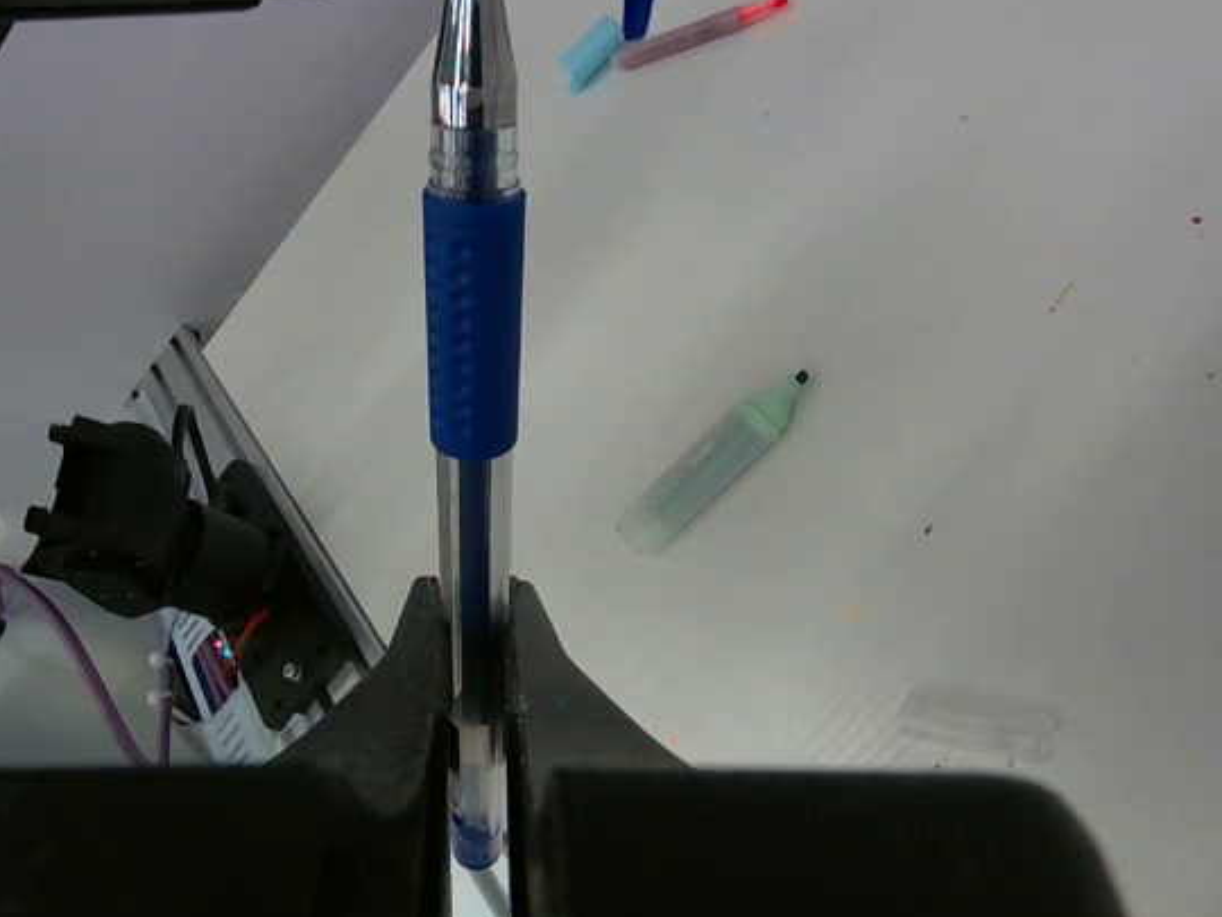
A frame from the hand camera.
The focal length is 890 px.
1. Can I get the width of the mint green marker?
About 2.4 centimetres.
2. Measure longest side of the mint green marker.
About 10.3 centimetres.
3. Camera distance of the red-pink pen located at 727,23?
About 46.9 centimetres.
